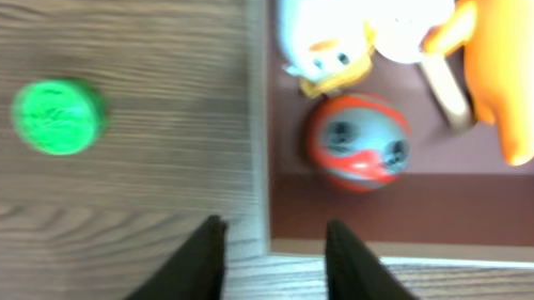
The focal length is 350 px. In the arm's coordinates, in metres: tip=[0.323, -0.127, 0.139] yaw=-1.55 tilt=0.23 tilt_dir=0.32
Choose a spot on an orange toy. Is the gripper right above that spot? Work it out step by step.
Orange toy: pixel (530, 22)
Spot straight below the gripper: (290, 109)
Offset right in the picture ≈ 0.112 m
Offset up in the picture ≈ 0.059 m
Picture right, in the arm's axes = (cos(yaw), sin(yaw)) = (cos(-1.55), sin(-1.55)) = (0.021, -1.000)
Picture up, in the arm's axes = (-sin(yaw), cos(yaw)) = (1.000, 0.021)
Move = offset right · picture right + offset up · picture up = 0.112 · (0.021, -1.000) + 0.059 · (1.000, 0.021) = (0.061, -0.111) m
Target = tip + move = (0.323, -0.127) + (0.061, -0.111) = (0.384, -0.238) m
Distance to move = √(0.061² + (-0.111)²) = 0.127 m
Lined up (within 0.02 m)? 0.127 ≥ 0.02, so no
